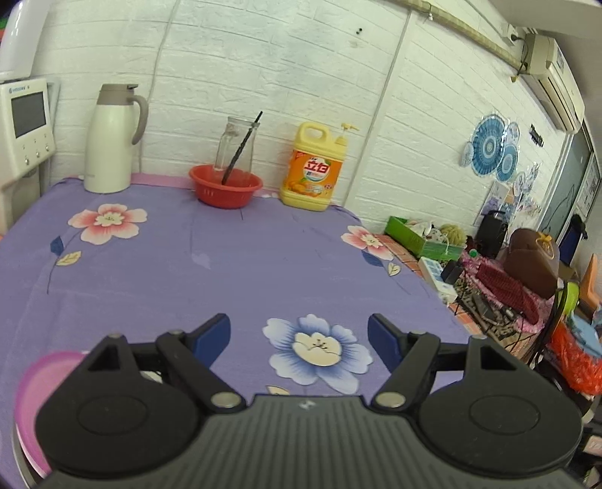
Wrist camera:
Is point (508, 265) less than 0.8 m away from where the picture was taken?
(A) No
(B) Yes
A
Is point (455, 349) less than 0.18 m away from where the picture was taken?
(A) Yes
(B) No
A
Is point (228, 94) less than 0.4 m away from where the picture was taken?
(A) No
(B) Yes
A
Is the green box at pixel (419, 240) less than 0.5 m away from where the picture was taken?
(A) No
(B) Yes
A
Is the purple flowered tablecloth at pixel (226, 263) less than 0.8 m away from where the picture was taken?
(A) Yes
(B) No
A
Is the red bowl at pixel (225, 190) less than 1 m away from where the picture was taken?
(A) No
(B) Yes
B
